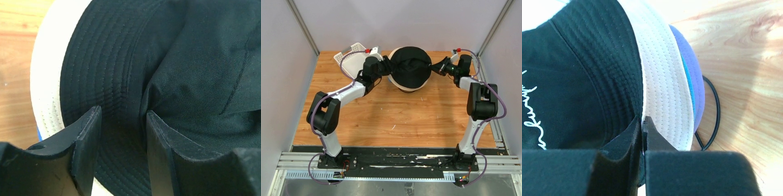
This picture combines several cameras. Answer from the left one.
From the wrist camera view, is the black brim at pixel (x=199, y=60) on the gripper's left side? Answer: Nope
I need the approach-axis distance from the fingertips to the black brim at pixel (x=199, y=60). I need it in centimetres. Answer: 1.9cm
